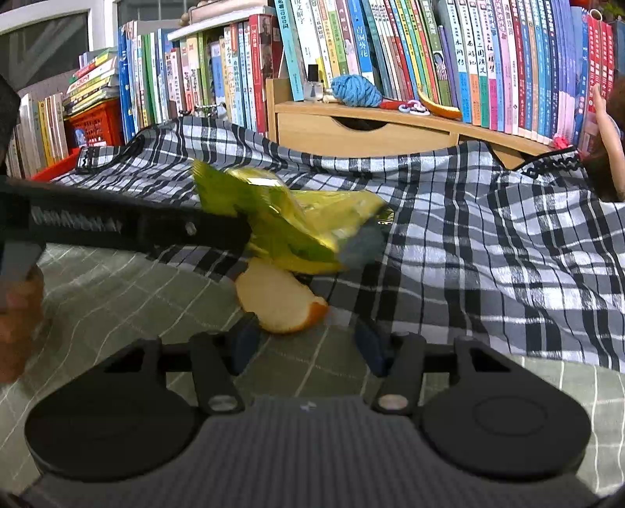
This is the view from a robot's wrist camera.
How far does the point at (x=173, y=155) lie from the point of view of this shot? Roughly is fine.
45 centimetres.
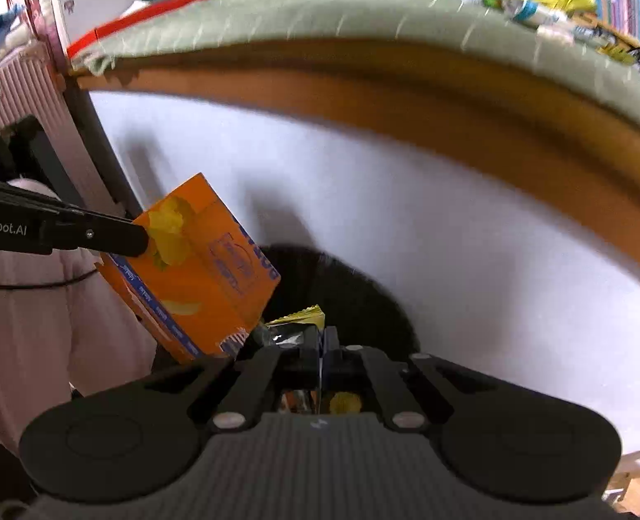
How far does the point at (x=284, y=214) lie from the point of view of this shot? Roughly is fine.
33 centimetres.
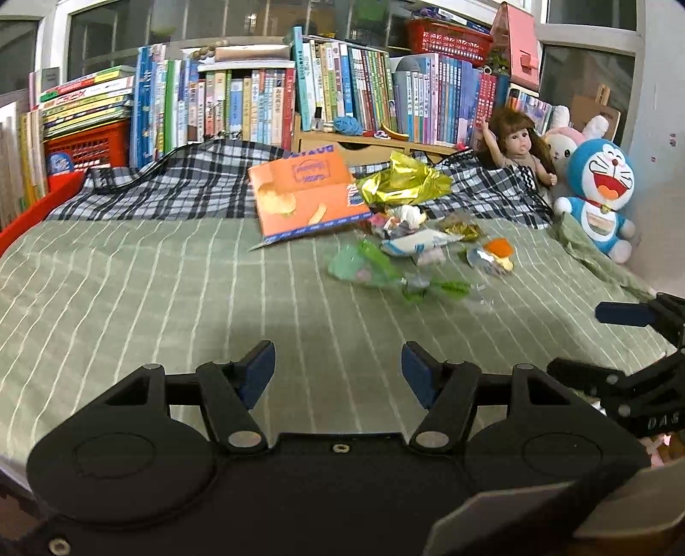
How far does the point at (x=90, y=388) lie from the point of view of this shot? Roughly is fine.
18 centimetres.
